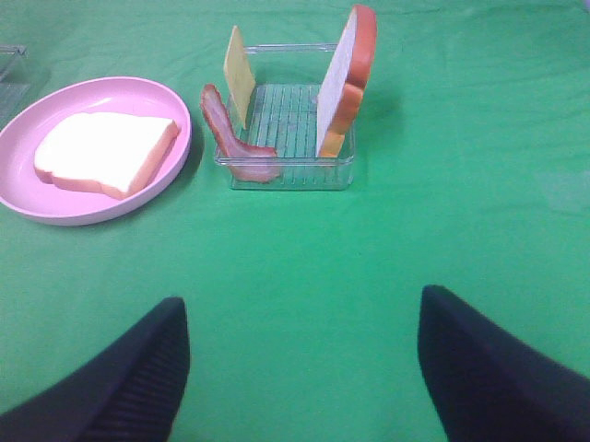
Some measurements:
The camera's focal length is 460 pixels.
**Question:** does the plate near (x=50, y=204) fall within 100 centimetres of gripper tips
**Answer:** Yep

